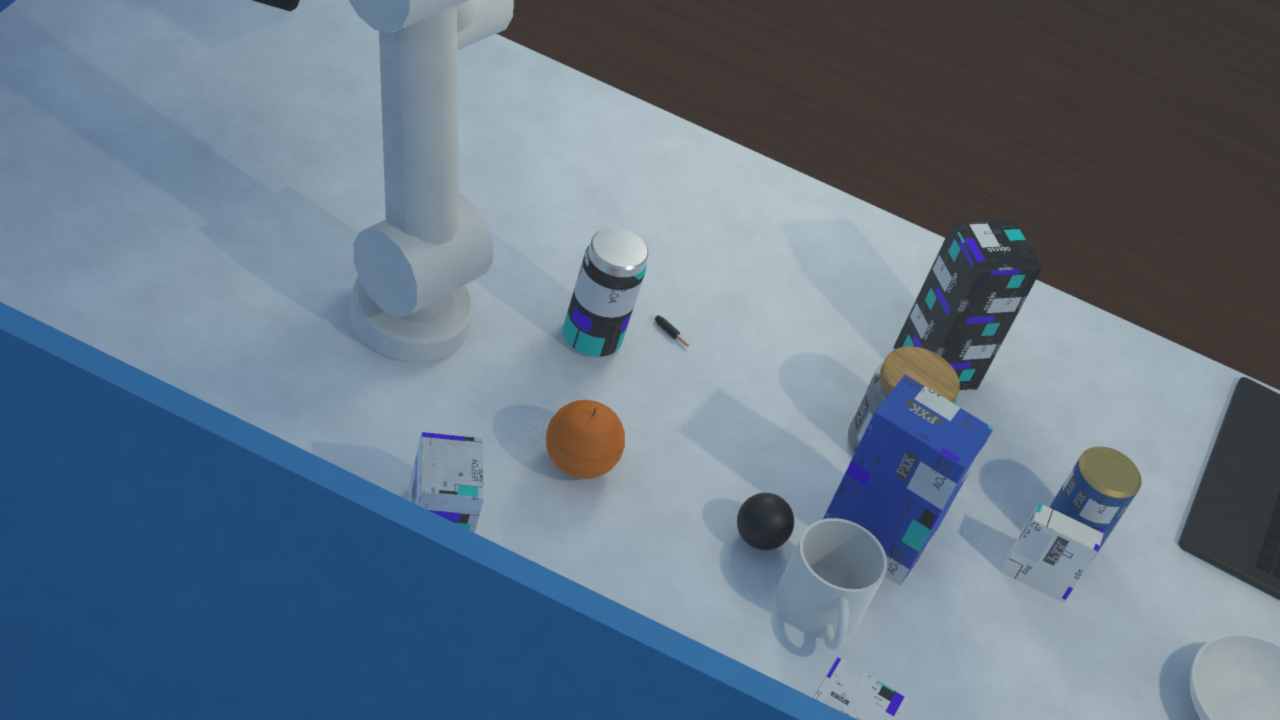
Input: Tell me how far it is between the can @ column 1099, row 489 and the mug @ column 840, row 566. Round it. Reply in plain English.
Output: The mug @ column 840, row 566 lies at a distance from the can @ column 1099, row 489 of about 0.3m.
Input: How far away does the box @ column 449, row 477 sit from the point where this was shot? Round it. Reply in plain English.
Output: In camera coordinates, the box @ column 449, row 477 has a depth of 1.8m.
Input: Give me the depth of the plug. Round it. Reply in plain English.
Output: The plug appears at a camera distance of 2.1m.
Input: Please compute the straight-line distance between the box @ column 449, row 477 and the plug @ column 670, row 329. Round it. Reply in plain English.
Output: A straight line from the box @ column 449, row 477 to the plug @ column 670, row 329 would be 0.4m long.
